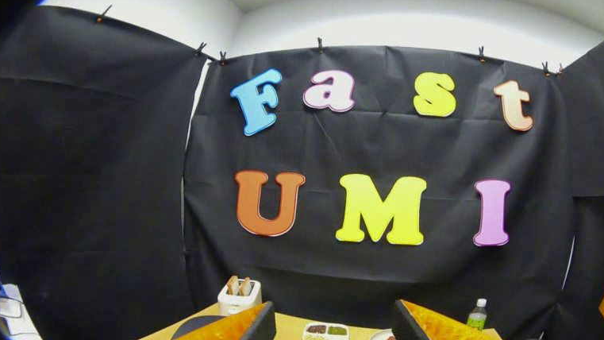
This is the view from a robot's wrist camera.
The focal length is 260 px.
I'd like the distance from the camera to the spot at (484,31). In mm, please. A rough figure will do. Return JSON.
Answer:
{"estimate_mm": 964}
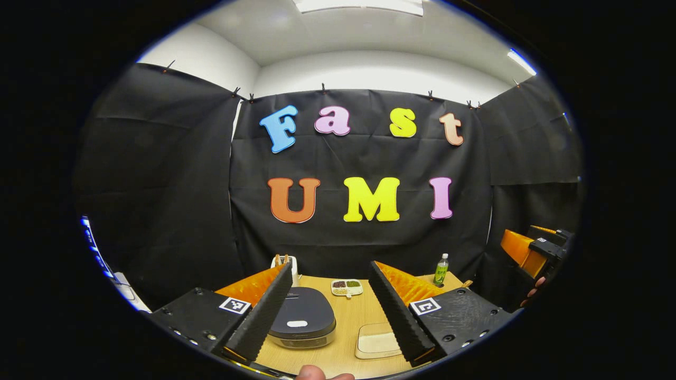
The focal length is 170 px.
I'd like the distance from the camera to the spot at (395,117). In mm, please. A rough figure will do. Return JSON.
Answer:
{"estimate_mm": 950}
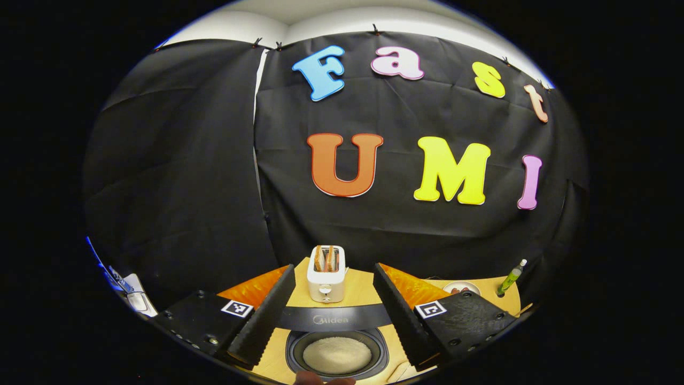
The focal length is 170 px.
I'd like the distance from the camera to the spot at (253,133). In mm, please. A rough figure will do. Return JSON.
Answer:
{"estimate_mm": 691}
